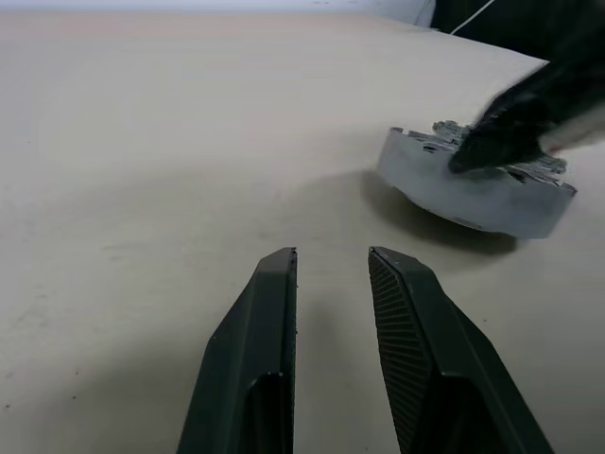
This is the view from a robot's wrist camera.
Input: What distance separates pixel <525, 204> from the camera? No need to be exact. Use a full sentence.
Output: The camera sees pixel <525, 204> at a depth of 0.16 m.
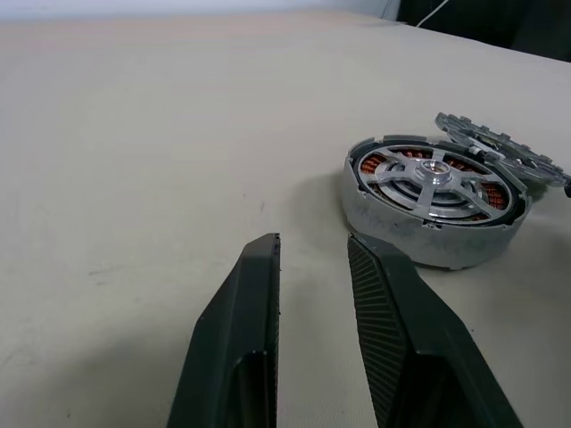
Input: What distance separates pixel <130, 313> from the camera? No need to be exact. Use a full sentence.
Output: The camera sees pixel <130, 313> at a depth of 0.13 m.
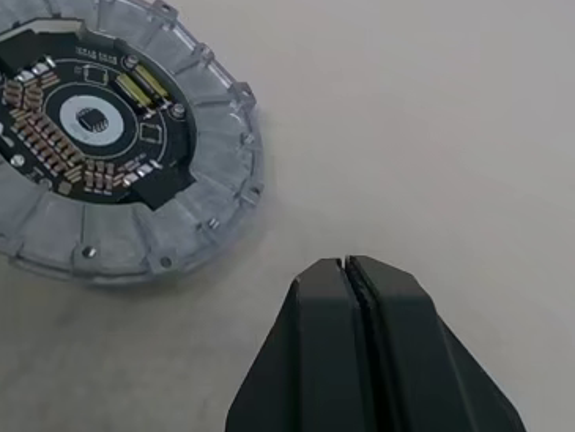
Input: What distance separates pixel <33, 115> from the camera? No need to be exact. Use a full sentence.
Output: The camera sees pixel <33, 115> at a depth of 0.14 m.
